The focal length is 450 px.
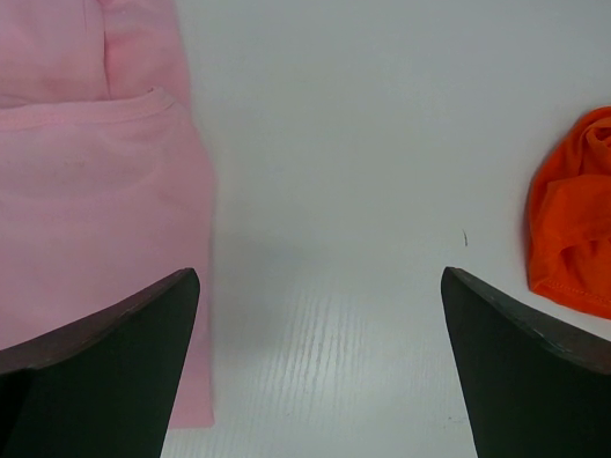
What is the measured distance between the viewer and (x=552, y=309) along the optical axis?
38.2cm

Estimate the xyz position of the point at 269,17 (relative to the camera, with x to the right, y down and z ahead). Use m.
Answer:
(-0.030, -0.177, 0.378)

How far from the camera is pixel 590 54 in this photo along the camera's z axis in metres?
0.44

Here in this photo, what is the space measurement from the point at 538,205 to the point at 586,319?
0.11 m

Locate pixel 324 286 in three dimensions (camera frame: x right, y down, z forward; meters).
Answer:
(0.015, 0.044, 0.348)

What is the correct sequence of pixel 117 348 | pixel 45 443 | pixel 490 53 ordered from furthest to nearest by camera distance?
pixel 490 53
pixel 117 348
pixel 45 443

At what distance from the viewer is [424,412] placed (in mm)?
347

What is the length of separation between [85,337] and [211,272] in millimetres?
244

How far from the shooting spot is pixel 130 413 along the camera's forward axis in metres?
0.10

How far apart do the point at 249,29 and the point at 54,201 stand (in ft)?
0.66

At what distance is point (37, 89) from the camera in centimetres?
31.3

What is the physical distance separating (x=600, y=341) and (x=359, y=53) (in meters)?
0.35

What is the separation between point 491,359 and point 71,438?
0.295 feet

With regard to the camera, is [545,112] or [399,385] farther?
[545,112]

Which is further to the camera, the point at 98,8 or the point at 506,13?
the point at 506,13

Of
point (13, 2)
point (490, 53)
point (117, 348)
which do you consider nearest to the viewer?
point (117, 348)

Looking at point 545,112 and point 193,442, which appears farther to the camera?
point 545,112

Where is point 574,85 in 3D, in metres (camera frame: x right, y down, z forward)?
(0.263, -0.141, 0.427)

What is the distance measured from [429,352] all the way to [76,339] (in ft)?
1.02

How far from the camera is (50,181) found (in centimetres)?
31.6

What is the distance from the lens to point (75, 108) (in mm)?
317

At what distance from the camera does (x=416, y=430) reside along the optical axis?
0.34 m

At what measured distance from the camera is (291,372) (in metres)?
0.33
